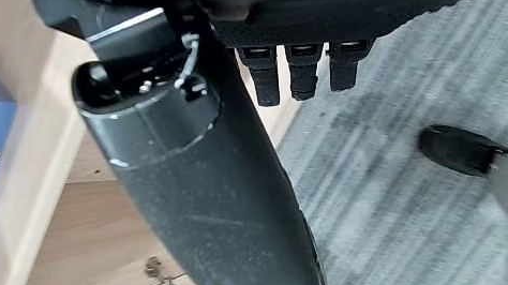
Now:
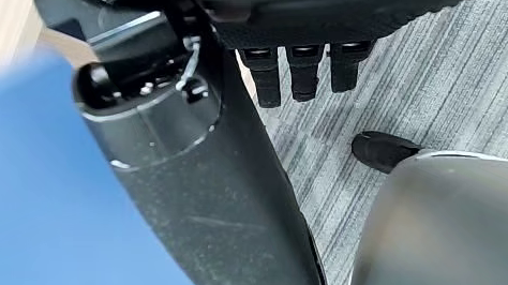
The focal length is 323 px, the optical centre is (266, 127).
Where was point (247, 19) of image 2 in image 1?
on the gripper
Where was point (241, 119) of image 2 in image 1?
on the gripper
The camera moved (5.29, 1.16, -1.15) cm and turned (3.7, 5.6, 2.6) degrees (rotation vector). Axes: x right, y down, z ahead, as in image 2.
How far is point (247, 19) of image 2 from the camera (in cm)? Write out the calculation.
Match in image 1: it moves with the camera, so can't triangulate
Estimated depth: about 6.0 cm
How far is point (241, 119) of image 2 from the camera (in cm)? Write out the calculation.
Match in image 1: it moves with the camera, so can't triangulate
Estimated depth: about 6.5 cm
